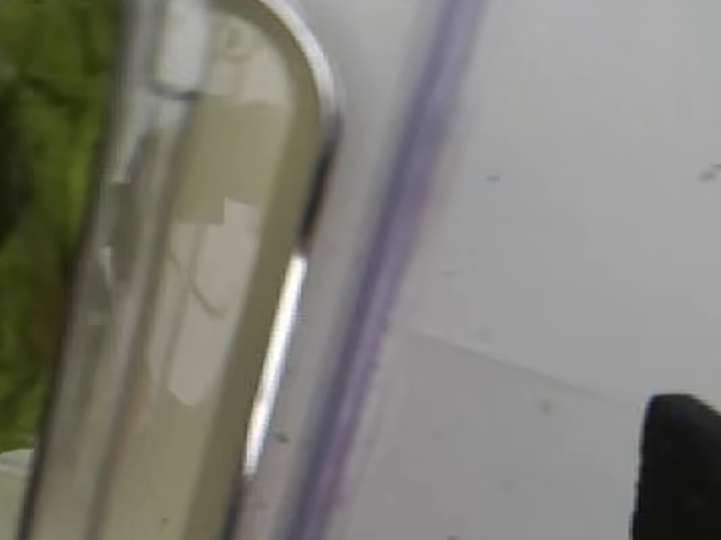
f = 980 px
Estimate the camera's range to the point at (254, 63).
8 in
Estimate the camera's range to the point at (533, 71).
8 in
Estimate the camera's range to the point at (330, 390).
9 in
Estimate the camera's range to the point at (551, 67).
8 in
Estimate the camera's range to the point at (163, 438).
9 in
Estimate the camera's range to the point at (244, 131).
8 in
